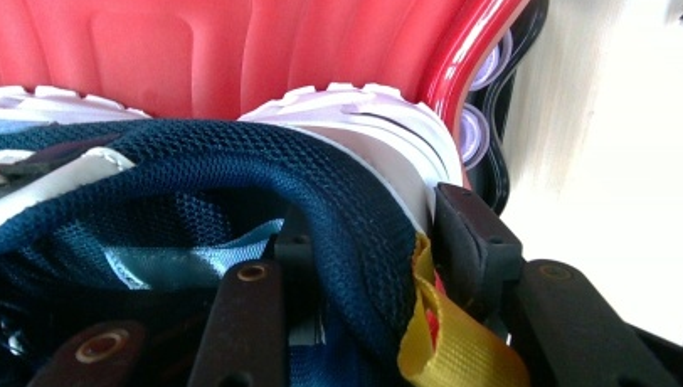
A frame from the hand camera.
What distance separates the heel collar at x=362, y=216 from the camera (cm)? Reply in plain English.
Looks like 8.0 cm.
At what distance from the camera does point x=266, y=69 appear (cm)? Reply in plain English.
The camera is 15.2 cm from point x=266, y=69.
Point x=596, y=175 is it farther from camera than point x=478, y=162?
yes
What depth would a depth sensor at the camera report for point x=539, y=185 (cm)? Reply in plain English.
42.2 cm, roughly.
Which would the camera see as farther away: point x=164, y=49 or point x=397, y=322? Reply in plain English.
Point x=164, y=49 sits farther back.
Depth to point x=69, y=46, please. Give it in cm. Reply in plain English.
Approximately 14.2 cm.
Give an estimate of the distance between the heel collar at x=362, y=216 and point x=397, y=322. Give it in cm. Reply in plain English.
Roughly 2.3 cm in a straight line.
